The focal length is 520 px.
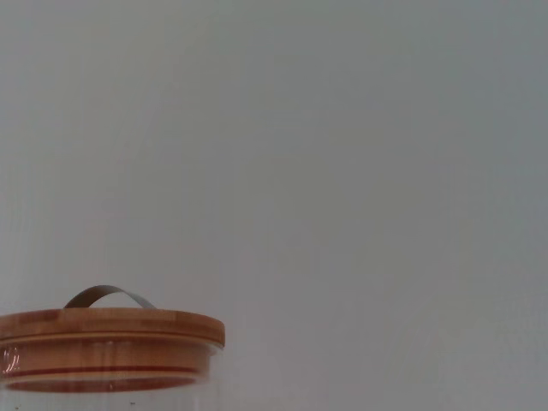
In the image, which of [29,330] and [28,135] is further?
[28,135]

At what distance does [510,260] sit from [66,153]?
1.266ft

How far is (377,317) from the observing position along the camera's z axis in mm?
412

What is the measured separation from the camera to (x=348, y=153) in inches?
17.20

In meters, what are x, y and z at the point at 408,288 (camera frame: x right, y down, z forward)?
(0.102, 0.065, 0.413)

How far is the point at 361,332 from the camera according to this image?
41.2 cm

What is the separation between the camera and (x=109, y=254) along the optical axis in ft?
1.473

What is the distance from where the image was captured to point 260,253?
432 mm

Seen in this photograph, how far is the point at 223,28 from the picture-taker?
467 millimetres

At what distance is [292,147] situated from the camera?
0.444 m

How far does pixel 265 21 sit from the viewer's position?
0.464 meters

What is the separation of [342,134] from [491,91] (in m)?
0.126

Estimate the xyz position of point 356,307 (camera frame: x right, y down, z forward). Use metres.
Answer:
(0.061, 0.081, 0.415)

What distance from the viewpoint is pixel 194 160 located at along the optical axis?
0.452m

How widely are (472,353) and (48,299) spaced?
352 mm

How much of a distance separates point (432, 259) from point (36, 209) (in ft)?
1.127

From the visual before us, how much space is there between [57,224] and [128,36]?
0.181 metres

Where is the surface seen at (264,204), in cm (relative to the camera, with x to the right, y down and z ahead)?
(-1.3, -0.2, 43.8)

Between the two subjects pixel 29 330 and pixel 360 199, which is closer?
pixel 29 330

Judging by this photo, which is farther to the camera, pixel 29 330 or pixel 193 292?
pixel 193 292

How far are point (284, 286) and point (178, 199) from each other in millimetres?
119
